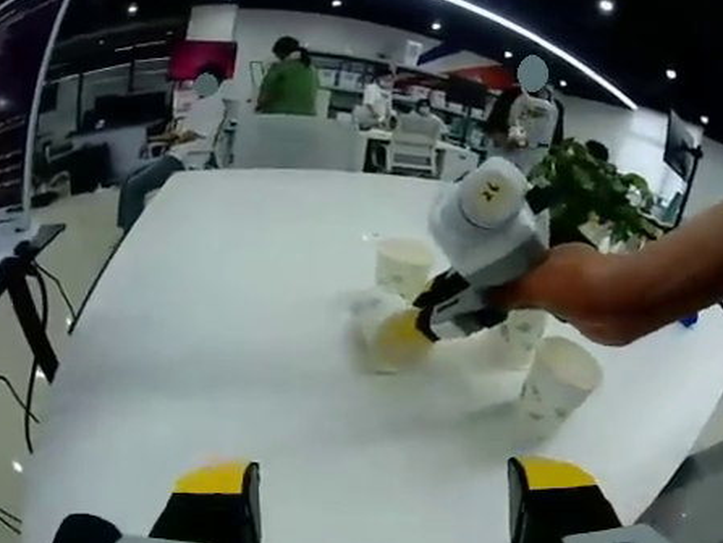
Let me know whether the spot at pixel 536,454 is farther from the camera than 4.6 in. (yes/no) yes
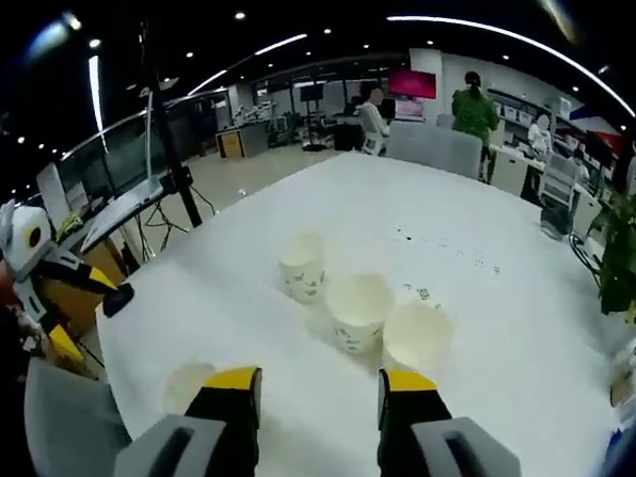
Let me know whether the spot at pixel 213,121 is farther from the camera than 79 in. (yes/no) yes
